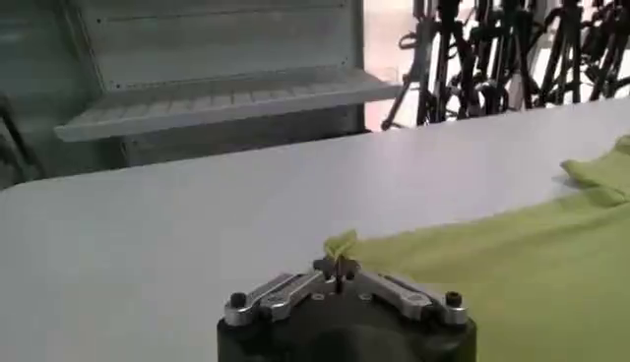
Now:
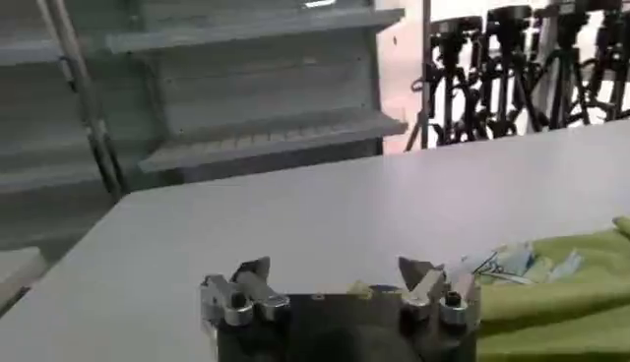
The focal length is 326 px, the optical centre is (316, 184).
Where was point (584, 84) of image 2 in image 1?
[580, 47]
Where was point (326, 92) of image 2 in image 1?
[300, 46]
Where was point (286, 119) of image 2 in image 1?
[253, 77]
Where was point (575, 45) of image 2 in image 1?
[579, 4]
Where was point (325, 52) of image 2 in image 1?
out of view
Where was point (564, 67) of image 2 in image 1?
[566, 27]
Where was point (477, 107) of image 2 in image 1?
[474, 71]
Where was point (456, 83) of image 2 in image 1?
[452, 41]
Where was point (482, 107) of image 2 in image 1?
[478, 71]
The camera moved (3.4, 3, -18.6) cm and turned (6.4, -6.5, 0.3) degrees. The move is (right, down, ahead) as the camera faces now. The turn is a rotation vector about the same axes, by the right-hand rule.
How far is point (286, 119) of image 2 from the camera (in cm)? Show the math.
In image 1: (253, 77)
Lens distortion: small
Corrected for the turn = (253, 77) rotated by (-6.4, 6.5, -0.3) degrees = (292, 118)
Shift in x = 292 - 286 = 6 px, too small to triangulate
Depth by eye ≈ 135.1 cm
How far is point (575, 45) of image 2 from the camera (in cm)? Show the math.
In image 1: (579, 4)
Lens distortion: small
Corrected for the turn = (579, 4) rotated by (-6.4, 6.5, -0.3) degrees = (628, 32)
Shift in x = 628 - 575 = 53 px
Pixels from centre = 628 - 316 = 312 px
Depth = (focal length * move right - pixels from centre * move ahead) / shift = (326 * 3.4 - 312 * (-18.6)) / 53 = (1108.4 - (-5803.2)) / 53 = 6911.6 / 53 = 130.4 cm
